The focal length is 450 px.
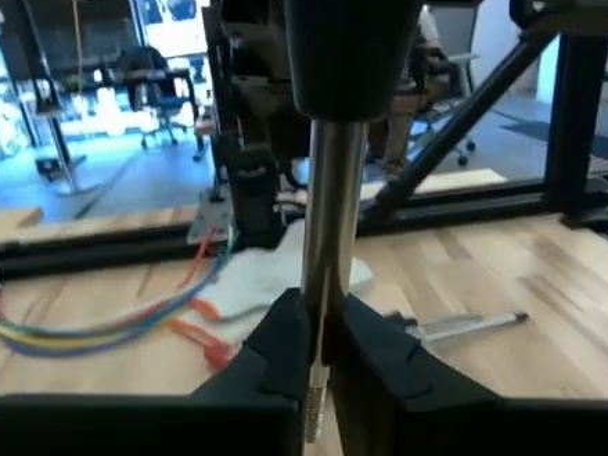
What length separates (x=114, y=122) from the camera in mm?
3798

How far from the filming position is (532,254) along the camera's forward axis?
0.500 metres

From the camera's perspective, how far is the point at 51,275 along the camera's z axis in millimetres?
539

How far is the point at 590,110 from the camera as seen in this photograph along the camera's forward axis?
523mm

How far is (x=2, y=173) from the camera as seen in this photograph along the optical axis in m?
3.752

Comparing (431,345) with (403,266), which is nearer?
(431,345)

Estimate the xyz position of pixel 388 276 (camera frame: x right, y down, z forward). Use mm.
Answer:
(88, 51, 479)

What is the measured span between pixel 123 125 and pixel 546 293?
395.4 cm

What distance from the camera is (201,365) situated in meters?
0.367

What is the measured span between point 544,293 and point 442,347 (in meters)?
0.131

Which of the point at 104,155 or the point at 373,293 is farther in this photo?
the point at 104,155

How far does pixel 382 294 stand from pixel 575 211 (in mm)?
294

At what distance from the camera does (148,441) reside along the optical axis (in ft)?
0.114

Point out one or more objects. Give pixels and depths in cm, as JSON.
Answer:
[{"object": "black handle", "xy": [344, 42], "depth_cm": 6.9}]

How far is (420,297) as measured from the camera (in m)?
0.437

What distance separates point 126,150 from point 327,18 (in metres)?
4.317

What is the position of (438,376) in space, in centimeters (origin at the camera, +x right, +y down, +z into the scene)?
(1.9, 2.1, 6.6)

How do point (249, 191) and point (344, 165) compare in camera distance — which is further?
point (249, 191)
